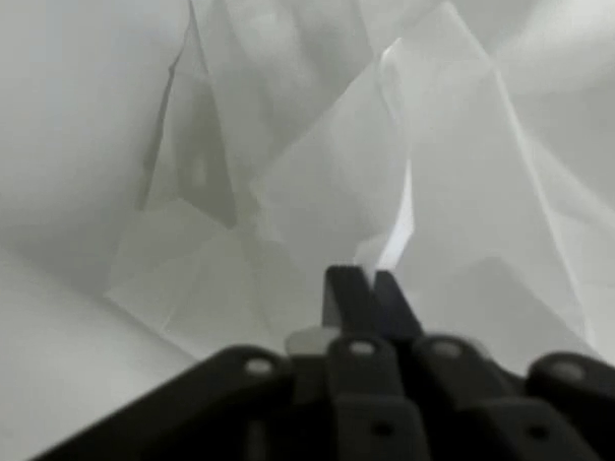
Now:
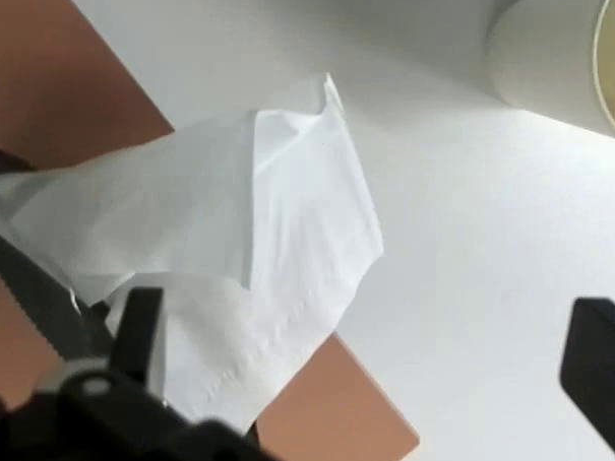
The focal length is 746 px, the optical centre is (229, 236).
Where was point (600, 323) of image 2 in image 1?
on the gripper
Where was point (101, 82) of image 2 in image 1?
out of view
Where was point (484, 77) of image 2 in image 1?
out of view
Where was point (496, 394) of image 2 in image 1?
out of view
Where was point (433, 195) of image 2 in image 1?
out of view
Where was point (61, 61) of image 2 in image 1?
out of view
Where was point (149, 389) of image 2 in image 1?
on the gripper
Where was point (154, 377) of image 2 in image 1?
on the gripper
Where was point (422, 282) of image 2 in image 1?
out of view
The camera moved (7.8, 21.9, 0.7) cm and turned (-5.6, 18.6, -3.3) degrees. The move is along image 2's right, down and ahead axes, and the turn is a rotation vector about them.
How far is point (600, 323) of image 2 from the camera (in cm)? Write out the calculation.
Same point in image 1: it moves with the camera, so can't triangulate
Depth ≈ 14.6 cm
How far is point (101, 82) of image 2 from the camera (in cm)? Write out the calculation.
Same point in image 1: out of view, so can't triangulate
Depth ≈ 24.2 cm
